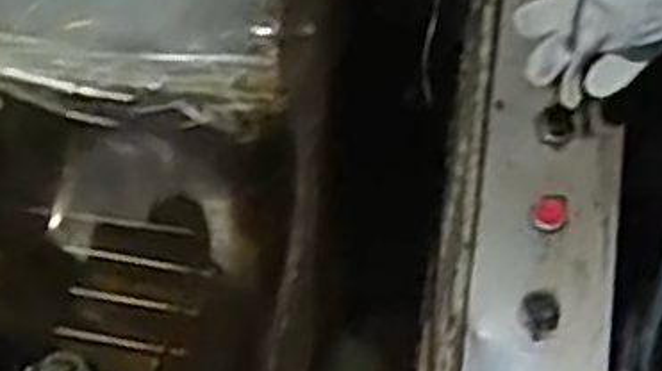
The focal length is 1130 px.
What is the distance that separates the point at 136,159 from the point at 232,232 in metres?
0.115

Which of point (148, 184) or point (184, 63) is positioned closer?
point (184, 63)

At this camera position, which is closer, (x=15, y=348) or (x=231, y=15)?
(x=231, y=15)

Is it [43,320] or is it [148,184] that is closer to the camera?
[148,184]

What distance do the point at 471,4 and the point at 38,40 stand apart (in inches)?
27.52

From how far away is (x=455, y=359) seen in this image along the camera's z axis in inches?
41.24

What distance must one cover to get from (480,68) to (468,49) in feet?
0.635

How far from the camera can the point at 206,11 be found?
68.0 centimetres

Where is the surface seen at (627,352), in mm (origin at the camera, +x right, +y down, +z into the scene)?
(282, 159, 1113)

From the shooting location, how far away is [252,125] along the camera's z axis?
725 mm

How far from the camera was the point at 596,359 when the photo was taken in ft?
3.397

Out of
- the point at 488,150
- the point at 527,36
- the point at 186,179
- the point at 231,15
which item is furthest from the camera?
the point at 488,150

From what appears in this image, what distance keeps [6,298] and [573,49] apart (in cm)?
53.9

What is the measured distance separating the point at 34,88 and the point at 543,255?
557 millimetres

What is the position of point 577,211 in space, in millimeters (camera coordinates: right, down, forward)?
(231, 24, 1089)

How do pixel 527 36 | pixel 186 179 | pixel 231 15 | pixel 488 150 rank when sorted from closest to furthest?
pixel 231 15
pixel 186 179
pixel 527 36
pixel 488 150

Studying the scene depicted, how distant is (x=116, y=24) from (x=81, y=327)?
1.556 feet

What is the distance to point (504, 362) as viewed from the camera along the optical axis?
104.3 cm

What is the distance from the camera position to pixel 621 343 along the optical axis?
3.601ft

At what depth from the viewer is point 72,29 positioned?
69.5 centimetres

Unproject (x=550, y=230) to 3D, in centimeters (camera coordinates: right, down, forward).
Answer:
(20.7, 4.3, 109.6)

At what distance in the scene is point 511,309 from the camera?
106.4cm

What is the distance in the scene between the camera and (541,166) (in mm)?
1142
